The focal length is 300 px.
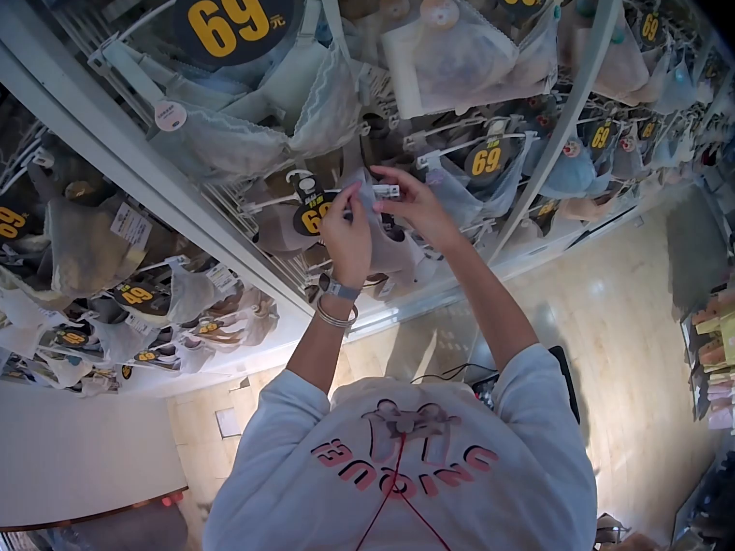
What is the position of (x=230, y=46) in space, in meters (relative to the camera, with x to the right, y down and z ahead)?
(-0.105, -0.191, 0.170)

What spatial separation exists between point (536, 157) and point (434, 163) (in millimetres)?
373

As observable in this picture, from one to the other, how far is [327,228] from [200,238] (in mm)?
194

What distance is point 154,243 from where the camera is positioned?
1201 mm

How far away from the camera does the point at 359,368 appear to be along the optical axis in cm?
145.5

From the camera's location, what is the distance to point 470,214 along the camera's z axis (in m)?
0.539

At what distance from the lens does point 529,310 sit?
1.492 metres

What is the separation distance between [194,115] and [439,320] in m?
1.429

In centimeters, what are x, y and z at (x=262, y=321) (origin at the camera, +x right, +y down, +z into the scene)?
(-30.7, 13.6, 82.8)

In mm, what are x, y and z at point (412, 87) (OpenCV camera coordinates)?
(60, -232, 310)

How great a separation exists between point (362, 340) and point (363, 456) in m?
1.225

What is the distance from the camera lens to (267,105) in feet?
1.030

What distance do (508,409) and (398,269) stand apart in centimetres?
31.2

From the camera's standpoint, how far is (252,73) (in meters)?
0.303

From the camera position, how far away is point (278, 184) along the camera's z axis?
0.497m

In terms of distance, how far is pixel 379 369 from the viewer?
1468mm

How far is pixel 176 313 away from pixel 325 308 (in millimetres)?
340

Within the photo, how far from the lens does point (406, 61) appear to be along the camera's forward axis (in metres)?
0.281
